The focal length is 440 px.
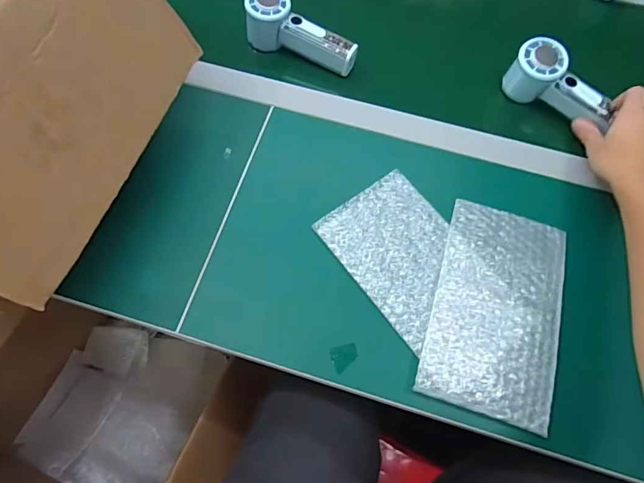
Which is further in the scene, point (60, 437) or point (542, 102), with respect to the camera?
point (60, 437)

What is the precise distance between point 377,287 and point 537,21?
575mm

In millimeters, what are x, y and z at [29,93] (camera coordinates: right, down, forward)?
(-228, -116, 335)

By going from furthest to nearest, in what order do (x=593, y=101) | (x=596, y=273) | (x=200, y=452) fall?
1. (x=200, y=452)
2. (x=593, y=101)
3. (x=596, y=273)

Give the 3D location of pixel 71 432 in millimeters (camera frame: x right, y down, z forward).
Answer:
(-550, 418, 962)

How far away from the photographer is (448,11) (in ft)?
2.382

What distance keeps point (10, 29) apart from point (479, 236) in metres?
0.457

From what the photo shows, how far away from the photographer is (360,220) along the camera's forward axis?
19.16 inches

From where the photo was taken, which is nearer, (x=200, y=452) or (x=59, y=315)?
(x=200, y=452)

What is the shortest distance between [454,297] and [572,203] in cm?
19.5

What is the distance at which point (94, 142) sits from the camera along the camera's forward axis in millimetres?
386

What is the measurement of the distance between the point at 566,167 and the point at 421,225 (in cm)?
19.5

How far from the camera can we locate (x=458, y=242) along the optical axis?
0.478m

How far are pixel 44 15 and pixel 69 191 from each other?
0.458ft

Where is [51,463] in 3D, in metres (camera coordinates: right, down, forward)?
(-0.564, 0.463, 0.914)

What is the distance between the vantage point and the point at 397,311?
17.92 inches

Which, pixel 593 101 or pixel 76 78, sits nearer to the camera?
pixel 76 78

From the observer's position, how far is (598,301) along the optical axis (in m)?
0.468

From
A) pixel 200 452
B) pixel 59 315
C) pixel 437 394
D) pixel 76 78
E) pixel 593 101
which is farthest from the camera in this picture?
pixel 59 315

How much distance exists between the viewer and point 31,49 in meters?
0.330

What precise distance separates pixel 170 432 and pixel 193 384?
0.357 feet

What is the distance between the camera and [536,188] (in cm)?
54.2

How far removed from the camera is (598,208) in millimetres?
502
